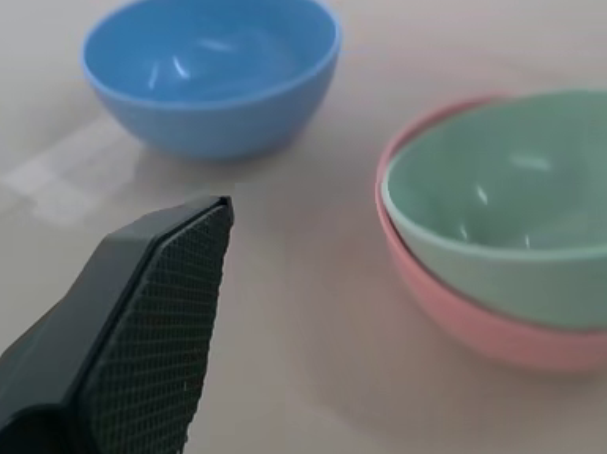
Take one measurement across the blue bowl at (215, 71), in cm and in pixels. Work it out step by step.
Physical size ≈ 12.7 cm
Edges: (85, 71), (333, 71)
Size in the image = 333 − 85 = 248 px
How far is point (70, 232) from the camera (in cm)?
29.8
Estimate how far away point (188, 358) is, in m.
0.081
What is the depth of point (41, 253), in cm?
28.8
